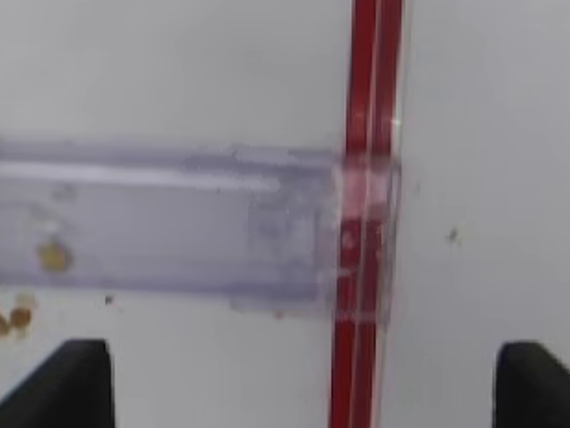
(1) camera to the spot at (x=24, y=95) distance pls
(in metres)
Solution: Roughly 0.196 m.
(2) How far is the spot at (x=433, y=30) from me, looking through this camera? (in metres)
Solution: It's roughly 0.186 m from the lens.
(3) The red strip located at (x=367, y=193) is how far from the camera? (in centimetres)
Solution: Approximately 20.1 cm.
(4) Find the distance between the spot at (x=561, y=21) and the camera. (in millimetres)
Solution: It's roughly 184 mm from the lens.
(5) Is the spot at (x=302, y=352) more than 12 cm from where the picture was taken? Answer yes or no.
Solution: yes
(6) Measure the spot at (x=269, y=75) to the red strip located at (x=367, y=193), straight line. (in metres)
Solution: 0.034 m
